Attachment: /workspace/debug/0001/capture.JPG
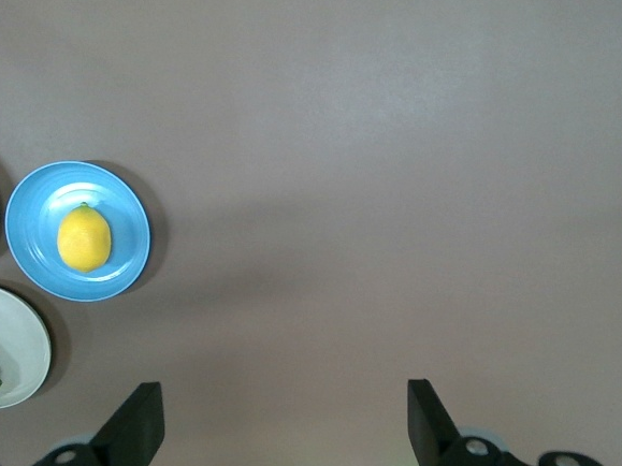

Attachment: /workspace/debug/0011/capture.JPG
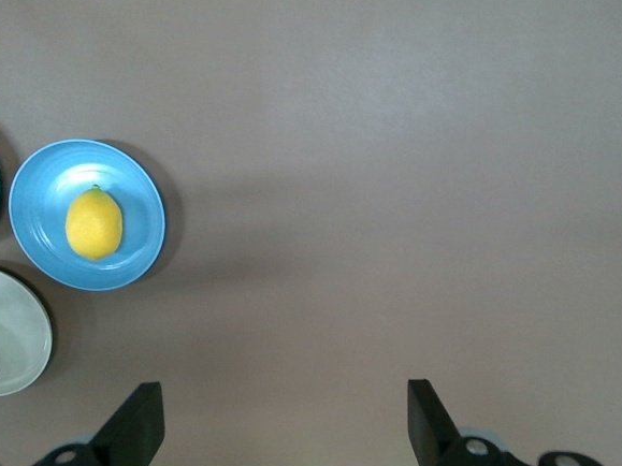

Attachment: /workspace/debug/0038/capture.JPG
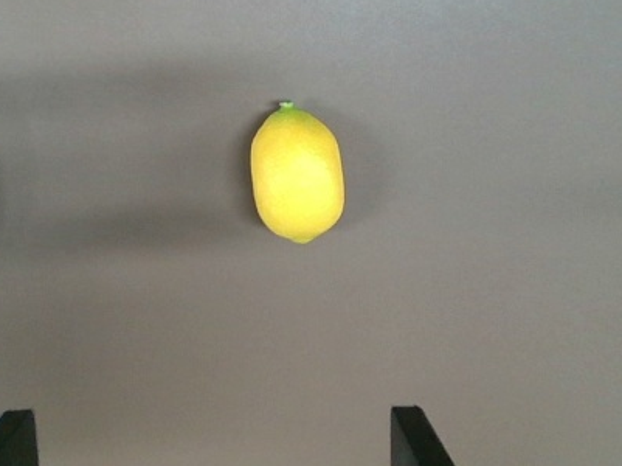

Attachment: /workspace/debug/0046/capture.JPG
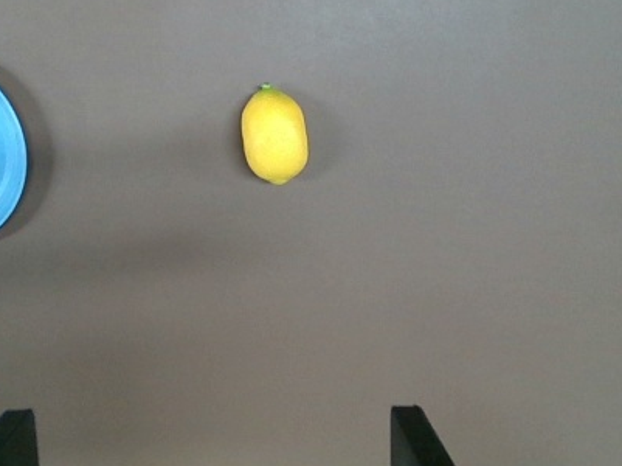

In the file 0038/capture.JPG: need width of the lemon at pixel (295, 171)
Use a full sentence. The lemon at pixel (295, 171) has a width of 0.060 m.
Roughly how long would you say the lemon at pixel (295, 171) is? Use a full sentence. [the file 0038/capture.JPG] The actual length of the lemon at pixel (295, 171) is close to 0.094 m.
